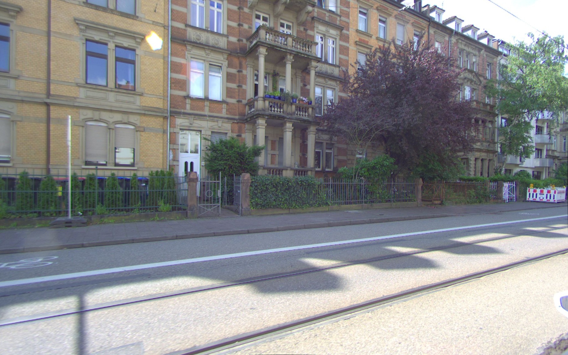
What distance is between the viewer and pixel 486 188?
2010cm

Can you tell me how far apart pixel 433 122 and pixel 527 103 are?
16660 mm

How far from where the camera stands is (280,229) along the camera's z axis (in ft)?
28.7

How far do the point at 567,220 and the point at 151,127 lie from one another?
1863 cm

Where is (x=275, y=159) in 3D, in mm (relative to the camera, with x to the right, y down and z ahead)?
(-699, -1259, 18569)

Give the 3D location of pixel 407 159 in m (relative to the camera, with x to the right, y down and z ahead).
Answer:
(6.65, -1.05, 15.92)

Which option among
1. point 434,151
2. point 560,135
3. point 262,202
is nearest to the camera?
point 262,202

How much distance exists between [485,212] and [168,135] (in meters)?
16.4

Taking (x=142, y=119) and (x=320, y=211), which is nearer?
(x=320, y=211)

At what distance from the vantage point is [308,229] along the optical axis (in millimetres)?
8628

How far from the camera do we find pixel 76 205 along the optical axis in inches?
351

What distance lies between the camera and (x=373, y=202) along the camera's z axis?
14880 millimetres

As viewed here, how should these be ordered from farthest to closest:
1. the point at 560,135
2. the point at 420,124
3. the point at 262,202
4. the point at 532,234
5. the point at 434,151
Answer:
the point at 560,135 → the point at 434,151 → the point at 420,124 → the point at 262,202 → the point at 532,234

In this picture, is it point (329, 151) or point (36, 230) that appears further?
point (329, 151)

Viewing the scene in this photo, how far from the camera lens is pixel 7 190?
25.5ft

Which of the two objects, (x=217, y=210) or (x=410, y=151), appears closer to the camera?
(x=217, y=210)

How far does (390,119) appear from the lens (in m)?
13.8

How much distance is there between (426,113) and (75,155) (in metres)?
16.4

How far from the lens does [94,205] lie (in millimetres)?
8785

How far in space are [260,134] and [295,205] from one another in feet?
17.3

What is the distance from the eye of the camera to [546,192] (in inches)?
957

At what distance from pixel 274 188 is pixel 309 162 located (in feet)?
20.4

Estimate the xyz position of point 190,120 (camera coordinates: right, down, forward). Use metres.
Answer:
(-5.27, -3.13, 15.94)
